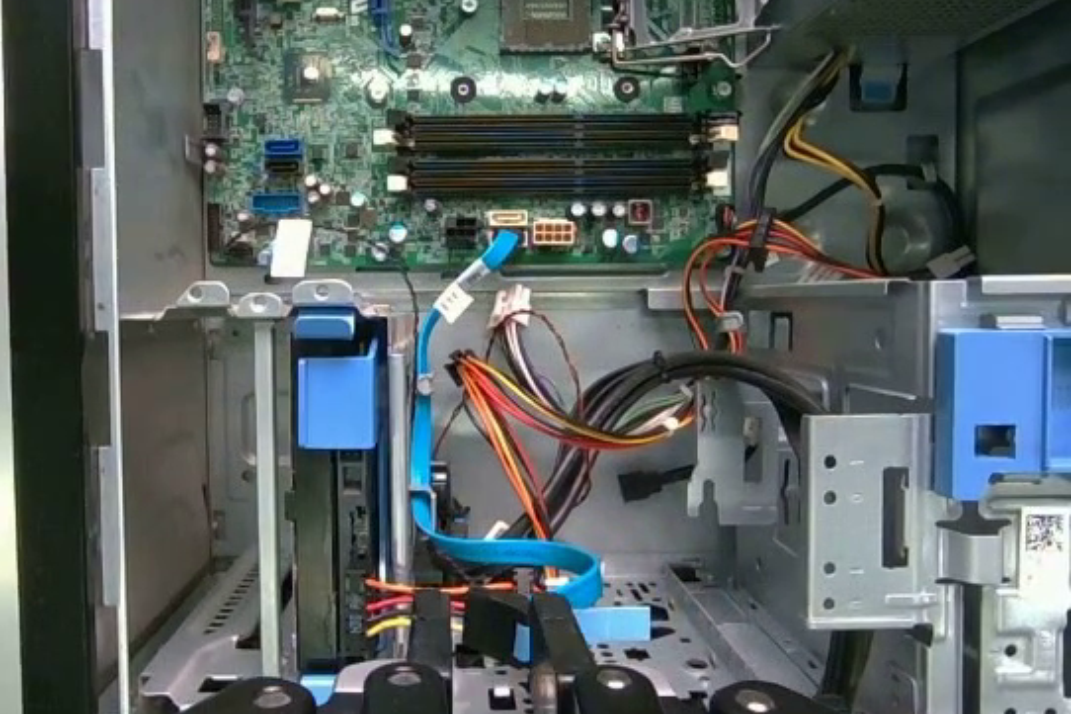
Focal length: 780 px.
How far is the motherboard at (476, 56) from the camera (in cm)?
35.8
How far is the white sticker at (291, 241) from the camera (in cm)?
32.3
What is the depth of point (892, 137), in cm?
37.1
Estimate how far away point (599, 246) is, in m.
0.366
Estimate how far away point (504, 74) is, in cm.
36.4
